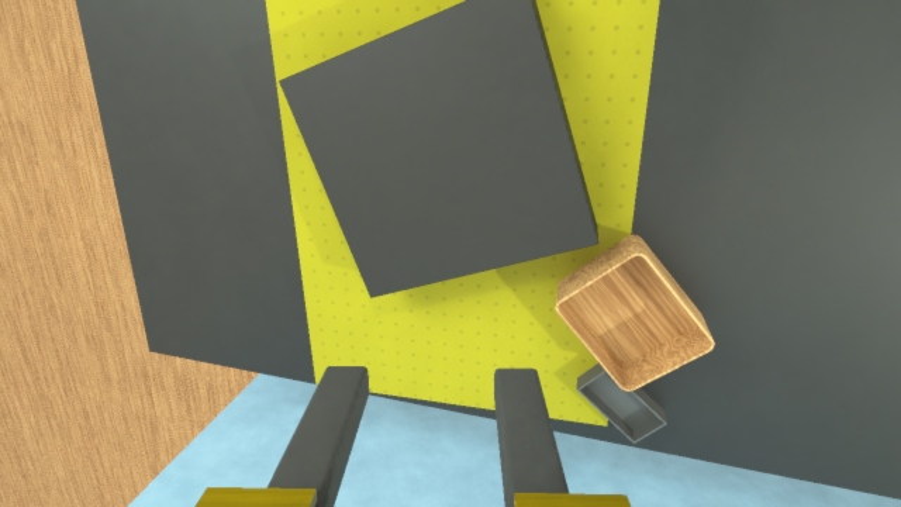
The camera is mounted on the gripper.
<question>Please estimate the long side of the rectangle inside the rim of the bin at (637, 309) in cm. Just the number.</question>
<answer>10.9</answer>
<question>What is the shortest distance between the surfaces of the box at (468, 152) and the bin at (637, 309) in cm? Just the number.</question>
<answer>2.5</answer>
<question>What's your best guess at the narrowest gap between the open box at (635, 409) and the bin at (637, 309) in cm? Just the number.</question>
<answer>0.5</answer>
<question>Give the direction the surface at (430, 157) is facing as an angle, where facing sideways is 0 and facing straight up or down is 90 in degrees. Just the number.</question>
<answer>90</answer>
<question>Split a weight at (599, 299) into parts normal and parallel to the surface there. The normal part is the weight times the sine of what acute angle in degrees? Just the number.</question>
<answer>90</answer>
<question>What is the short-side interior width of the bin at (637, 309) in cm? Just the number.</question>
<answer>8.9</answer>
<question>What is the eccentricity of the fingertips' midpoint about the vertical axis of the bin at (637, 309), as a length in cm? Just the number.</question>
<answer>16.5</answer>
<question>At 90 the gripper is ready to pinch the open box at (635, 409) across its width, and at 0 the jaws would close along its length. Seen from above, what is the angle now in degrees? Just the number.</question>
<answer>42</answer>
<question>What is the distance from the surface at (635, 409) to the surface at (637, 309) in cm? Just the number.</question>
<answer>11.8</answer>
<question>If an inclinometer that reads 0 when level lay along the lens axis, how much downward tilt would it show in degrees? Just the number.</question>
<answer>65</answer>
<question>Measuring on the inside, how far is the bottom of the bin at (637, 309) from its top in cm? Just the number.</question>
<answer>4.6</answer>
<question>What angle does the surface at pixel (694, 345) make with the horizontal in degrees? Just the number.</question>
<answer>90</answer>
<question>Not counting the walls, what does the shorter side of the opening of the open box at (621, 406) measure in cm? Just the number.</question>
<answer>3.8</answer>
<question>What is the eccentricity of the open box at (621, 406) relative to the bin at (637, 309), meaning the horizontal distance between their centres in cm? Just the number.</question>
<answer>10.9</answer>
